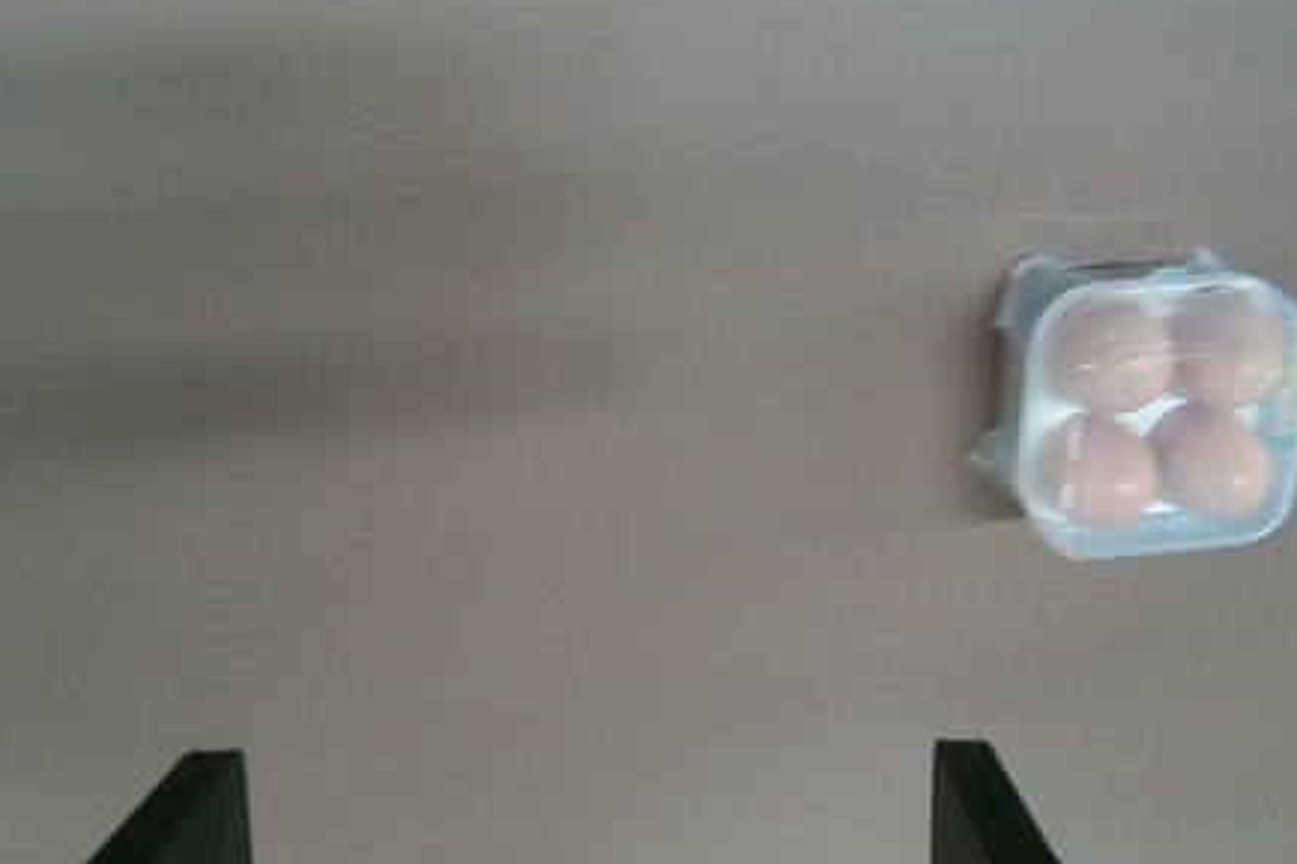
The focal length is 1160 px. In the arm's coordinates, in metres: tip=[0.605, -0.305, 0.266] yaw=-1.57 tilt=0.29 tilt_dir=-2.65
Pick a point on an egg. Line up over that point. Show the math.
Egg: pixel (1095, 473)
Where the gripper would land: (531, 251)
Gap right in the image ≈ 0.199 m
Gap up in the image ≈ -0.083 m
Image right, in the arm's axes = (cos(yaw), sin(yaw)) = (cos(-1.57), sin(-1.57)) = (0.001, -1.000)
Image up, in the arm's axes = (-sin(yaw), cos(yaw)) = (1.000, 0.001)
Move = gap right · image right + gap up · image up = 0.199 · (0.001, -1.000) + (-0.083) · (1.000, 0.001) = (-0.083, -0.199) m
Target = tip + move = (0.605, -0.305) + (-0.083, -0.199) = (0.522, -0.504) m
Length of the move = √((-0.083)² + (-0.199)²) = 0.216 m
Lined up before the move (within 0.02 m)? 0.216 ≥ 0.02, so no
